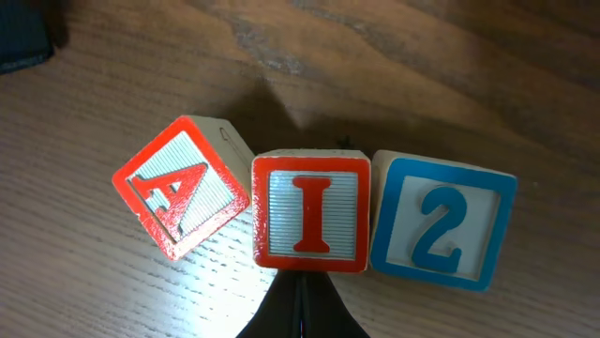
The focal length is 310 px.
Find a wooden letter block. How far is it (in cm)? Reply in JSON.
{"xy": [311, 183], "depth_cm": 7.4}
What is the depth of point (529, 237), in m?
0.100
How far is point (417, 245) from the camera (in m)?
0.075
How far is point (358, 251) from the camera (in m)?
0.075
